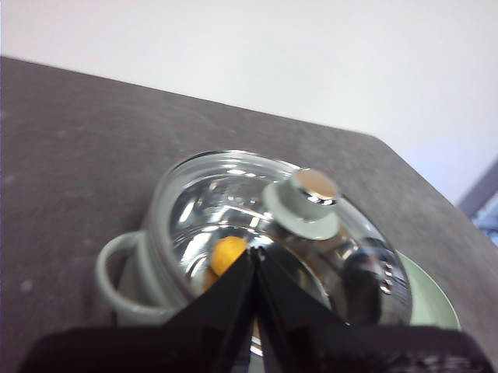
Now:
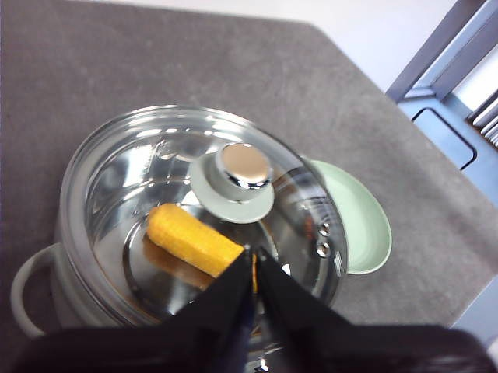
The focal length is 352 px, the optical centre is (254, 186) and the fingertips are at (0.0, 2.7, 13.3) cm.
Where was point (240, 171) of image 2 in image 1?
[312, 189]
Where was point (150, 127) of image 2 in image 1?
[232, 168]
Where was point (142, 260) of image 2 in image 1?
[199, 289]
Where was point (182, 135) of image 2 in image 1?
[256, 181]
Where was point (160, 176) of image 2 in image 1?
[231, 220]
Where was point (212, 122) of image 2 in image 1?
[283, 174]
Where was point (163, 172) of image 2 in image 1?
[233, 218]
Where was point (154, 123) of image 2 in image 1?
[235, 166]
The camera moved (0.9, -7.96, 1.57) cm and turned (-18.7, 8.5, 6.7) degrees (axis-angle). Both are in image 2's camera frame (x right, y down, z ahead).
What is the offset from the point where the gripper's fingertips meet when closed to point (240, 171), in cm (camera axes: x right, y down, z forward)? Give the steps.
Same point in image 1: (312, 189)
Lens distortion: small
Without the rotation = (312, 189) rotated by (18.7, -8.5, -6.7) degrees = (254, 67)
Shift in y = 67 − 171 = -104 px
Pixels from centre = 67 − 186 = -119 px
Depth = (focal length × move down − pixels from centre × move ahead) / shift = (352 × (-7.96) − (-119) × 1.57) / (-104) = (-2801.92 − (-186.83)) / (-104) = -2615.09 / (-104) = 25.1 cm
Right of the camera = (x − centre x) × depth / focal length = (240 − 254) × 25.1 / 352 = -1.0 cm
Down from the camera = (y − centre y) × depth / focal length = (171 − 186) × 25.1 / 352 = -1.1 cm
From the fingertips = (right, down, depth) − fingertips = (-1.0, -1.1, 25.1) − (0.0, 2.7, 13.3) = (-1.0, -3.8, 11.8) cm
Between the fingers? no
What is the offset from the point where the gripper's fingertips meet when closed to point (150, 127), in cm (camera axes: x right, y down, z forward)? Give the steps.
Same point in image 1: (232, 168)
Lens distortion: small
Without the rotation = (232, 168) rotated by (18.7, -8.5, -6.7) degrees = (165, 51)
Shift in y = 51 − 127 = -76 px
Pixels from centre = 51 − 186 = -135 px
Depth = (focal length × move down − pixels from centre × move ahead) / shift = (352 × (-7.96) − (-135) × 1.57) / (-76) = (-2801.92 − (-211.95)) / (-76) = -2589.97 / (-76) = 34.1 cm
Right of the camera = (x − centre x) × depth / focal length = (150 − 254) × 34.1 / 352 = -10.1 cm
Down from the camera = (y − centre y) × depth / focal length = (127 − 186) × 34.1 / 352 = -5.7 cm
From the fingertips = (right, down, depth) − fingertips = (-10.1, -5.7, 34.1) − (0.0, 2.7, 13.3) = (-10.1, -8.4, 20.8) cm
Between the fingers? no
